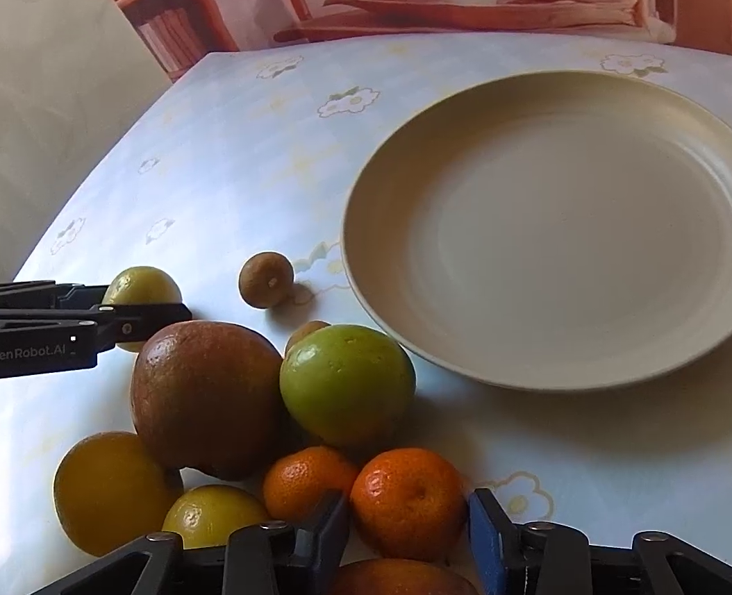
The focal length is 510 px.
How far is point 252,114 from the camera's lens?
41.1cm

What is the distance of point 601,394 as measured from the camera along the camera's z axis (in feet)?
0.582

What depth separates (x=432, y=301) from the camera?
22.4 centimetres

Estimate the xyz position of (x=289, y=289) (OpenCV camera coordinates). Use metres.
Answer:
(-0.038, -0.004, 0.258)

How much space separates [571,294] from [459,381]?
59 millimetres

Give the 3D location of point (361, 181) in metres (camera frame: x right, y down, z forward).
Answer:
(-0.003, -0.058, 0.254)

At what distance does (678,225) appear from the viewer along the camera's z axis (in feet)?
0.656

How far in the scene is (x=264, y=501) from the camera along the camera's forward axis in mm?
189

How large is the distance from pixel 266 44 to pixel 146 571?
2.232 ft

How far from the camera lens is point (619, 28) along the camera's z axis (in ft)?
1.304

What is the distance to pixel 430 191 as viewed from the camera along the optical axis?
10.35 inches

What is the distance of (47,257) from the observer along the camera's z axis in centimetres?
42.9

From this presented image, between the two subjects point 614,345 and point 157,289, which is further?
point 157,289

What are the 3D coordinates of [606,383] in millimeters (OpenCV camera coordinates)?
(78, 26, 155)

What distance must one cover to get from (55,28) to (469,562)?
106.8cm

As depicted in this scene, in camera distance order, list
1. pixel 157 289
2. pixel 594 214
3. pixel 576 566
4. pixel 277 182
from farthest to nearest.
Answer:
pixel 277 182
pixel 157 289
pixel 594 214
pixel 576 566

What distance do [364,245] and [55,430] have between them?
0.750ft

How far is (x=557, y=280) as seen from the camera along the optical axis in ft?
0.682

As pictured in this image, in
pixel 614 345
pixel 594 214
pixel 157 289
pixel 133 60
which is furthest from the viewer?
pixel 133 60

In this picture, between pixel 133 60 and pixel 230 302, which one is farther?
pixel 133 60

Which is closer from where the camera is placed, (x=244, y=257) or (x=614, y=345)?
(x=614, y=345)

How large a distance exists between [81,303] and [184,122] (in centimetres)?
26.0

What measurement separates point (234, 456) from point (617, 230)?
184 mm
